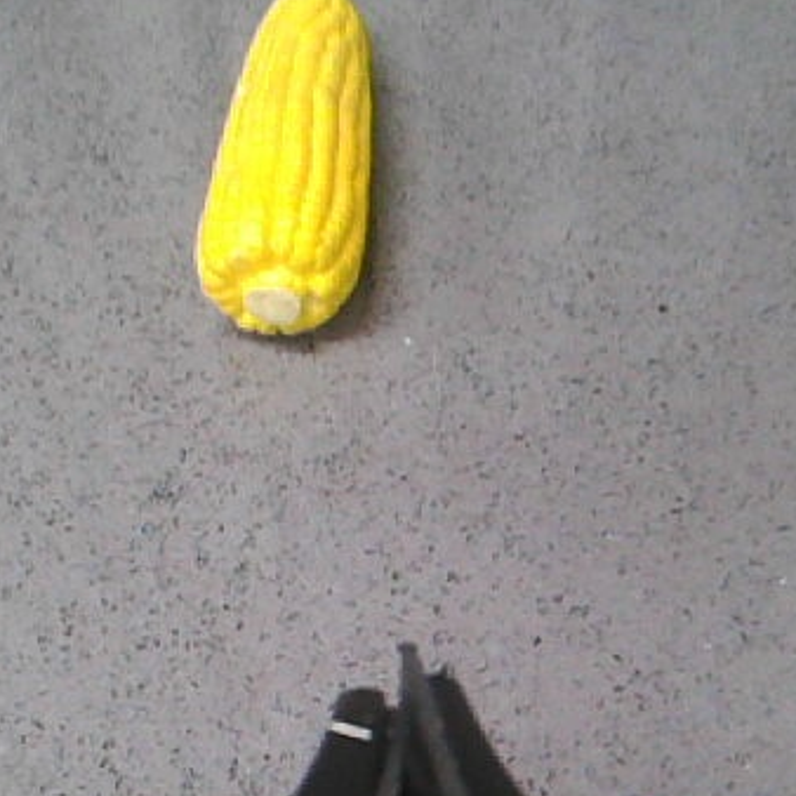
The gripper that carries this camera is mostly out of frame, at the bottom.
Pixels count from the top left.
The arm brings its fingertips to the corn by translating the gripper 33 millimeters to the left, 23 millimeters up and 256 millimeters forward.
